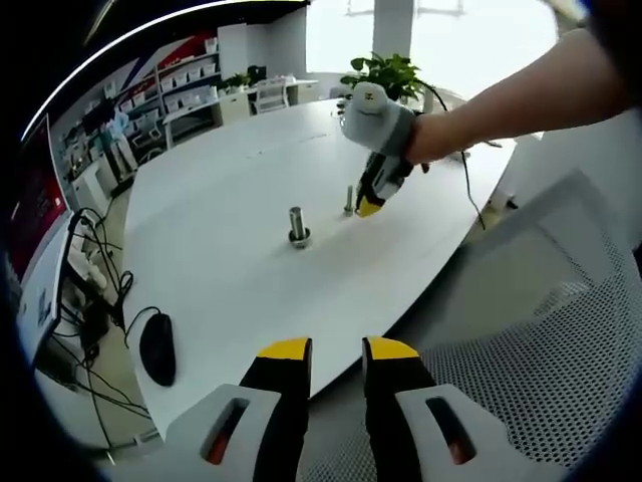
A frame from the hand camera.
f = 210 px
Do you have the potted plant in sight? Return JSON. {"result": true}
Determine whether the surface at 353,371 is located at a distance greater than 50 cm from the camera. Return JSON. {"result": false}
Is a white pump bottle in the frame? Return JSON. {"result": false}
